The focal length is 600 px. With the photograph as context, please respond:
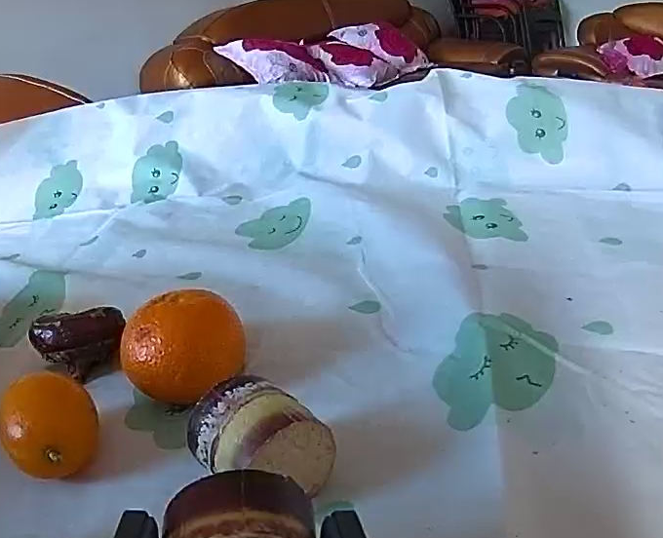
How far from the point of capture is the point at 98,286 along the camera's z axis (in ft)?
0.99

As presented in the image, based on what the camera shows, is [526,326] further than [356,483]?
Yes

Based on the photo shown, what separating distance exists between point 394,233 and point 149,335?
0.15 m

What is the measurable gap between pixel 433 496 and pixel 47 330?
164mm

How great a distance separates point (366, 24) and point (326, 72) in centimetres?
84.5

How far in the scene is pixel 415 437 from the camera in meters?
0.19

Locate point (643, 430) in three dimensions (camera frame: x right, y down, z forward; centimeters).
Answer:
(10.9, 4.9, 17.9)

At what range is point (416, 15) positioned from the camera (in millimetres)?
3656

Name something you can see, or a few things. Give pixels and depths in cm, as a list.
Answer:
- dark date [77,337]: 22.4 cm

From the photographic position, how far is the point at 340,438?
7.53 inches

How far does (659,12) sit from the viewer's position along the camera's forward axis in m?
3.17

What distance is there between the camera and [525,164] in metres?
0.39

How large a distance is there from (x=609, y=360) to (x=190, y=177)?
0.32m

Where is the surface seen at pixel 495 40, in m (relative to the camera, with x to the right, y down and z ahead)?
(1.163, -1.598, 3.840)

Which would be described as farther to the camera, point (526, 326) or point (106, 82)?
point (106, 82)

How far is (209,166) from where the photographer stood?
43.9 centimetres

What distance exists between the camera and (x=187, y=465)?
0.606 ft
